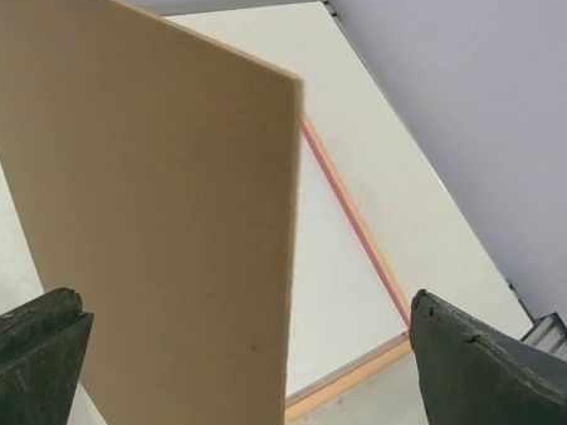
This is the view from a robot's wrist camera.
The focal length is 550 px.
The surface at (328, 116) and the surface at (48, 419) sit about 32.3 inches from each other.
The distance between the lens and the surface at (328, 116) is 35.6 inches.
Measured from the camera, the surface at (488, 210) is 39.0 inches away.
